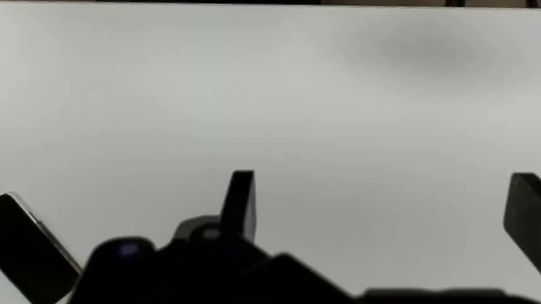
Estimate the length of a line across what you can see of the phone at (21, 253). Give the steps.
True span ≈ 7.7 cm
Opposite edges: (2, 271), (47, 230)
Span in the image = sqrt((47 - 2)^2 + (271 - 230)^2) = 61 px
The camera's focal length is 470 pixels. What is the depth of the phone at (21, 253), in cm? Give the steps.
Distance from the camera = focal length * true span / span in the image = 470 * 7.7 / 61 = 59.3 cm
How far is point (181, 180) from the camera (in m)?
0.597
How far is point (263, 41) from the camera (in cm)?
59.3
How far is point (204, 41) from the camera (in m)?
0.586
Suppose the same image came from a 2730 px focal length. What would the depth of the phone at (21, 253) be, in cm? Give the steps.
Distance from the camera = focal length * true span / span in the image = 2730 * 7.7 / 61 = 344.6 cm
